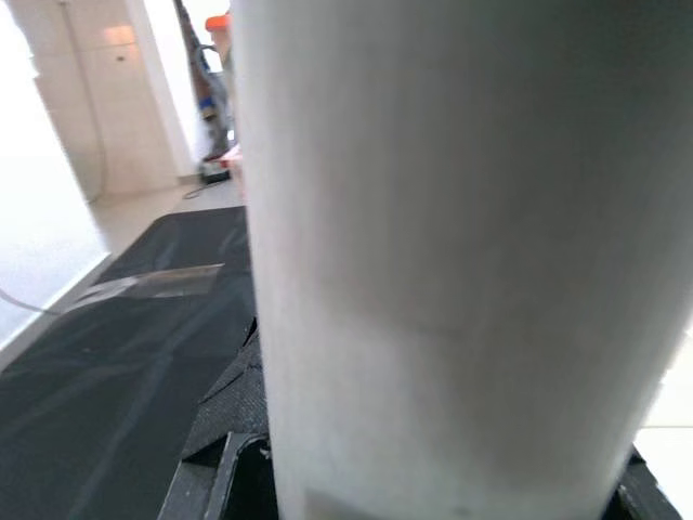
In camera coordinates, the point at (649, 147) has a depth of 4.3 centimetres.
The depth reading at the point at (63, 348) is 37.3 centimetres.
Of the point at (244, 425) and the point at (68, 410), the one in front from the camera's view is the point at (244, 425).
